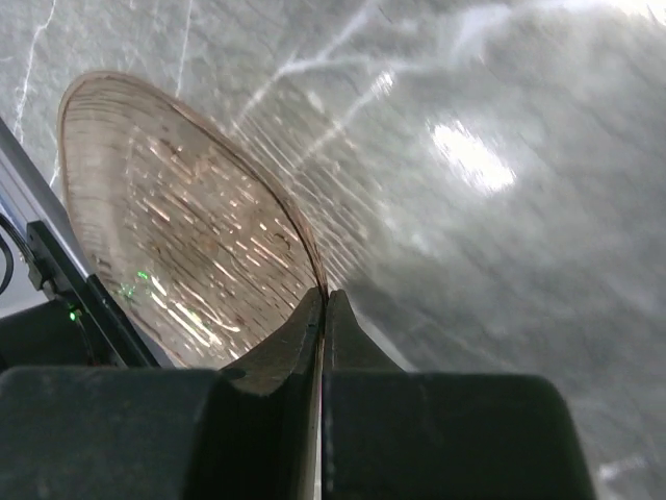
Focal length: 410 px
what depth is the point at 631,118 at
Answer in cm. Looks like 9 cm.
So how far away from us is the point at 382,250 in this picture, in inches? Depth: 6 in.
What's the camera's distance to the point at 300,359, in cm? It's about 8 cm away.
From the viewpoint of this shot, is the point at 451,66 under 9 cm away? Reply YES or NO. NO
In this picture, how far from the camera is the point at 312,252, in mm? Somewhere near 163 mm.
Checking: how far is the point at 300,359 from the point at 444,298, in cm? roughly 7 cm
